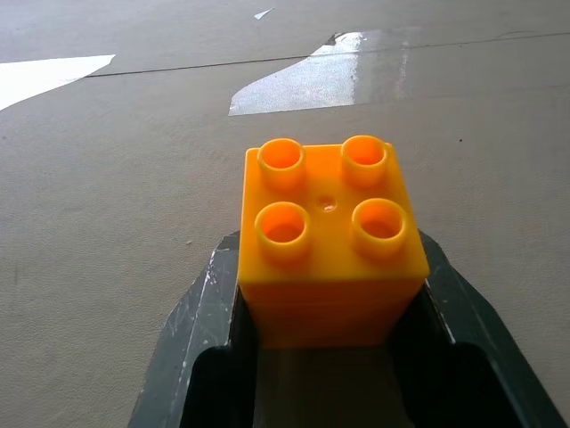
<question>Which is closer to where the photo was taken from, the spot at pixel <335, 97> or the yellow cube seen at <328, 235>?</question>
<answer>the yellow cube seen at <328, 235></answer>
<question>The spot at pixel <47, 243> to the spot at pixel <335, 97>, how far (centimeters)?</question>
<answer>roughly 13 cm</answer>
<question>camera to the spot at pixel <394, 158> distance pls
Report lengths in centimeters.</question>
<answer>roughly 8 cm</answer>
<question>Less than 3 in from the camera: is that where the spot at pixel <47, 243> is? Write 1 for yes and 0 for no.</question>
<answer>0</answer>
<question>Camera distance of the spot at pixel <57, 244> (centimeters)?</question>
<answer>roughly 11 cm</answer>
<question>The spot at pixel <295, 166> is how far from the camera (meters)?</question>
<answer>roughly 0.07 m</answer>
